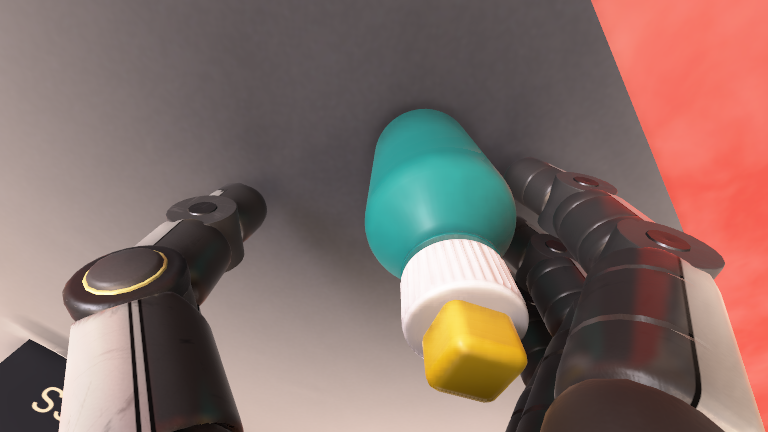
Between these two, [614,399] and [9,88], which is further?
[9,88]

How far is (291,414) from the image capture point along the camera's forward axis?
307 mm

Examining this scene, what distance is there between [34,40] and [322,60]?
0.139 metres

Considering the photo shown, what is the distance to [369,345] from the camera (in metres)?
0.253

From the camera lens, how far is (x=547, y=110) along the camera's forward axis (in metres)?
0.159

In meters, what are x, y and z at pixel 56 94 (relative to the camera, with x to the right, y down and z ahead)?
(-0.171, -0.063, 0.160)

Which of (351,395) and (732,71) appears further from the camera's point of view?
(351,395)

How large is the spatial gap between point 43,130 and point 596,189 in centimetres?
27.3

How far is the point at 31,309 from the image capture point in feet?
0.790

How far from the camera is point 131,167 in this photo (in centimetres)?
18.0

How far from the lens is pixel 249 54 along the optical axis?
0.149m

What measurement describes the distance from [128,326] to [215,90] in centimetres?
12.7

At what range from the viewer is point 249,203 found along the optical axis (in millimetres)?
143

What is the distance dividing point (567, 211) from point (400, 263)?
0.064 m

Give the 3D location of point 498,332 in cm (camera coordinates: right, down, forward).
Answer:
(2.2, 2.2, 5.9)

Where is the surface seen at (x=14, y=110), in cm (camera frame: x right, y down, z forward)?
(-19.8, -5.7, 16.5)

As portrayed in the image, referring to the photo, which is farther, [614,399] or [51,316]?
[51,316]

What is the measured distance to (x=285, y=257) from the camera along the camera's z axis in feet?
0.689

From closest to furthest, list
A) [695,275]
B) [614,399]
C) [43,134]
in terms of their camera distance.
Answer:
1. [614,399]
2. [695,275]
3. [43,134]

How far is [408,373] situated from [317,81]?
0.242 m

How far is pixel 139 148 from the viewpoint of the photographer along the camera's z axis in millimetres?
174

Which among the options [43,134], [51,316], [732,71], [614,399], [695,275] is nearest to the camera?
[614,399]

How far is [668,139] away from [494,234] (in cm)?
15.1
